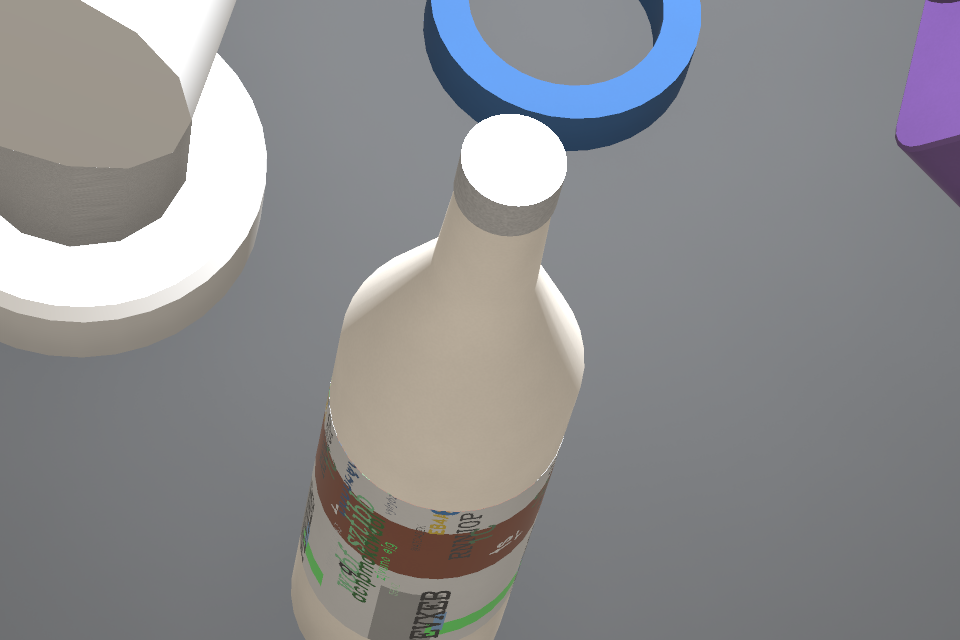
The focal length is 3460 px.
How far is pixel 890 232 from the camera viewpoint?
132.6 cm

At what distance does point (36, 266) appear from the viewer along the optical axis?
1.23m

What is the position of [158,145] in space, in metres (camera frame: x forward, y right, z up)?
(1.127, -0.105, 0.057)

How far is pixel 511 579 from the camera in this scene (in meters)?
1.17

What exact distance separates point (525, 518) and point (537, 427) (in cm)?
7.1

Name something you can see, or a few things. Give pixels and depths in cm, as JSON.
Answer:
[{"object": "bottle", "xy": [444, 411], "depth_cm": 103.7}]

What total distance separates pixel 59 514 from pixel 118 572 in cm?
3.0

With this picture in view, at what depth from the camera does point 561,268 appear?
4.265ft

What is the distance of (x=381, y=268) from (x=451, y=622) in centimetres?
15.1

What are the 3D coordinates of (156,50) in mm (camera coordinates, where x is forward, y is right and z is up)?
(1080, -101, 84)

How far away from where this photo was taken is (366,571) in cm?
113.3

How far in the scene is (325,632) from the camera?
1.19m

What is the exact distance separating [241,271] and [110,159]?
14.2cm

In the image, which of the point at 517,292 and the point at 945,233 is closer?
the point at 517,292

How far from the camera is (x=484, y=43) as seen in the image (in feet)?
4.31

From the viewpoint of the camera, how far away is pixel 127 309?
1231 millimetres

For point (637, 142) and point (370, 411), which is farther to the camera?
point (637, 142)

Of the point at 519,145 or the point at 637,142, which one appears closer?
the point at 519,145
